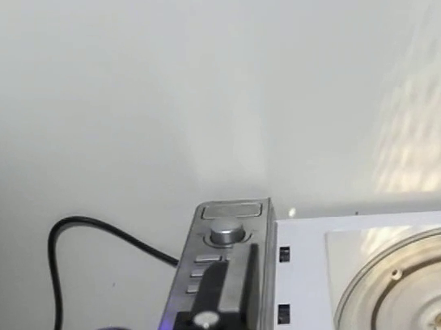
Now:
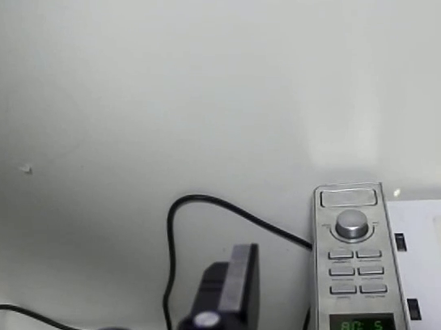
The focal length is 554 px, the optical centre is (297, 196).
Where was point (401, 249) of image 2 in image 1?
[284, 261]
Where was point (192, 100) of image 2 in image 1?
[64, 108]
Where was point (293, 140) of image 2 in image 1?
[173, 152]
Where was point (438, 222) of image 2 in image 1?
[330, 237]
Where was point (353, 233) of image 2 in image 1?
[226, 238]
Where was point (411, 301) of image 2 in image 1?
[282, 308]
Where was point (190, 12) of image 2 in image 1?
[54, 11]
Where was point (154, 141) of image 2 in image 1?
[27, 154]
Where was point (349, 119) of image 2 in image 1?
[229, 127]
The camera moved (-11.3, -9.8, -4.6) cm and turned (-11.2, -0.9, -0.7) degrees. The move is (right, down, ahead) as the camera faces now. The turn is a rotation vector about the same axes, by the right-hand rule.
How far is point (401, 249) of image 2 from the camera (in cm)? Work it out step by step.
In image 1: (284, 261)
Lens distortion: small
Corrected for the turn = (284, 261) rotated by (11.2, 0.9, 0.7) degrees = (293, 152)
Disparity in x = 293 - 401 = -108 px
Pixels from centre = 293 - 297 = -4 px
Depth = (focal length * move right - pixels from centre * move ahead) / disparity = (554 * (-11.3) - (-4) * (-4.6)) / (-108) = (-6260.2 - 18.4) / (-108) = -6278.6 / (-108) = 58.1 cm
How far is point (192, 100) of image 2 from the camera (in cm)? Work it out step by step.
In image 1: (64, 108)
Lens distortion: small
Corrected for the turn = (64, 108) rotated by (11.2, 0.9, 0.7) degrees = (64, -10)
Disparity in x = 64 - 192 = -128 px
Pixels from centre = 64 - 297 = -233 px
Depth = (focal length * move right - pixels from centre * move ahead) / disparity = (554 * (-11.3) - (-233) * (-4.6)) / (-128) = (-6260.2 - 1071.8) / (-128) = -7332 / (-128) = 57.3 cm
